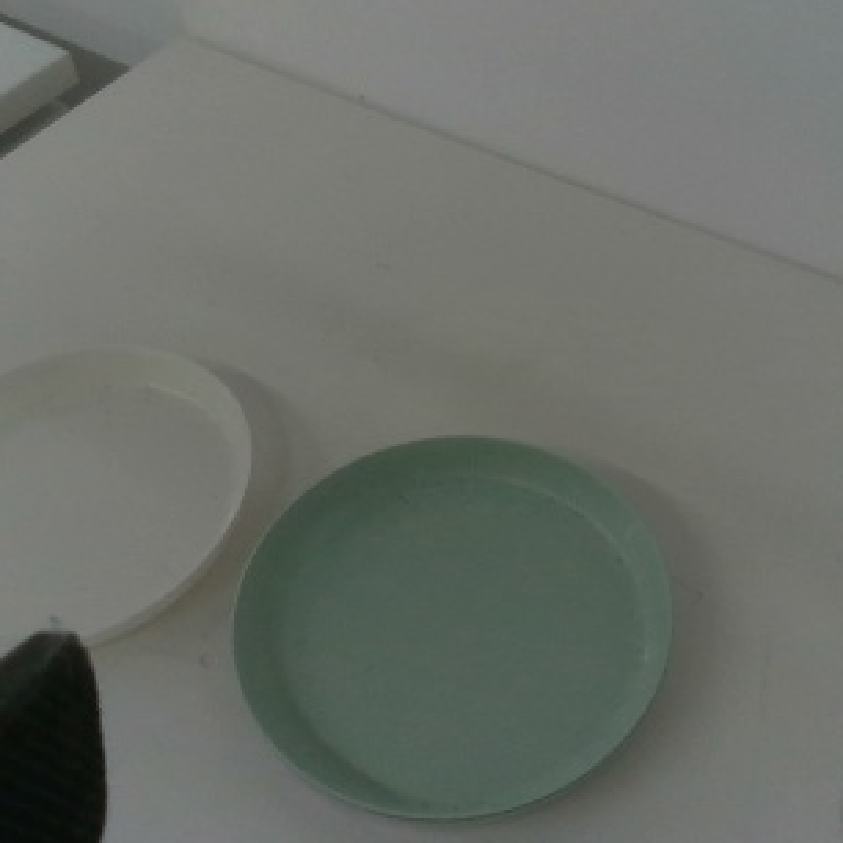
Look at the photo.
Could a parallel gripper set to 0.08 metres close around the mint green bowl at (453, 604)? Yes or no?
No.
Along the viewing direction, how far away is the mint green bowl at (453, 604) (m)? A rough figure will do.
0.55 metres.
